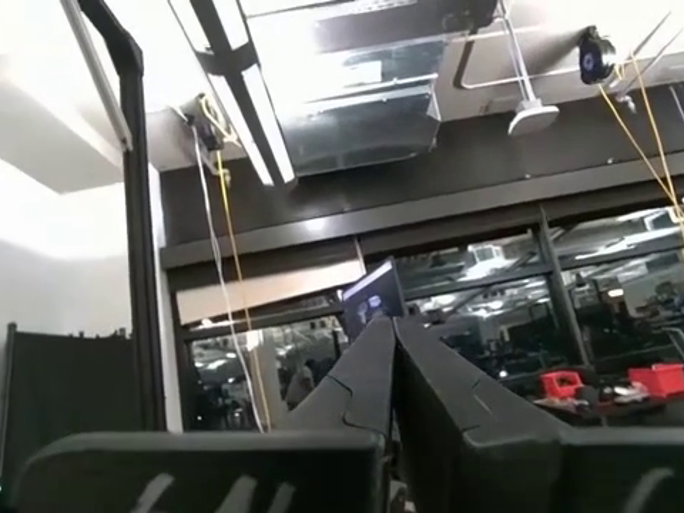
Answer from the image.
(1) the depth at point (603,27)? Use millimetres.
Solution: Looks like 3129 mm.
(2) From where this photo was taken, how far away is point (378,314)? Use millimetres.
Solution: About 1556 mm from the camera.
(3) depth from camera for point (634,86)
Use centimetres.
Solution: Point (634,86) sits about 386.3 cm away.
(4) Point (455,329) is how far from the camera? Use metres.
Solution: About 3.820 m.
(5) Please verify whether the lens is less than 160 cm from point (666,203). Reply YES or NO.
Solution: NO
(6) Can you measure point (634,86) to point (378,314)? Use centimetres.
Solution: The distance is about 370.0 cm.
